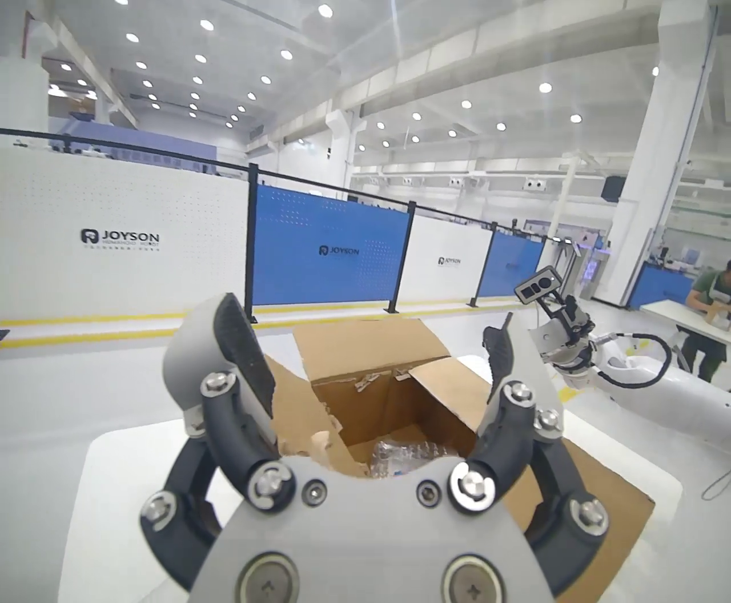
**Question:** Point 147,291 is less than 4 feet from camera, true?
**Answer:** No.

**Question:** How far away does point 382,4 sit from the point where this was shot? No need to be exact. Use a full sentence.
**Answer:** Point 382,4 lies at roughly 13 feet from the camera.

**Question:** Estimate depth: point 487,43. No need to be exact. Use a full sentence.
**Answer:** Measured from the camera, point 487,43 is 14 feet away.

**Question:** How far from the camera would you say point 581,63 is? No need to be exact. Use a full sentence.
**Answer:** In camera coordinates, point 581,63 has a depth of 13 feet.

**Question:** How far back from point 406,222 is point 462,27 along the optical axis? No need to be exact. Use a full sentence.
**Answer:** Taking point 406,222 as the reference, point 462,27 is farther away by 6 feet.

**Question:** Tell me the distance between point 487,43 and point 406,222. No need to be exact. Use a full sentence.
**Answer:** The distance separating point 487,43 and point 406,222 is roughly 14 feet.

**Question:** Has the packet near 400,454 got more than 0.7 feet of space between it and the camera?
**Answer:** Yes.

